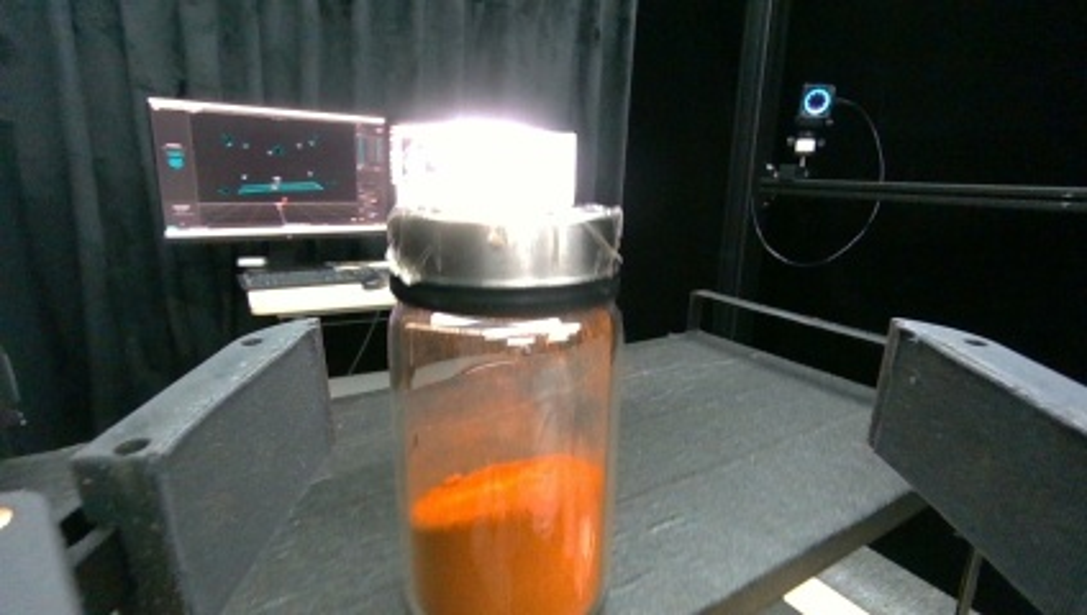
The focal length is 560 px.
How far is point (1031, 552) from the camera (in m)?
0.07
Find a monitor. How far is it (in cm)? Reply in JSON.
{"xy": [273, 172], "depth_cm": 146.0}
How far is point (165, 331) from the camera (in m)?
1.60
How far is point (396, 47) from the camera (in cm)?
177.3
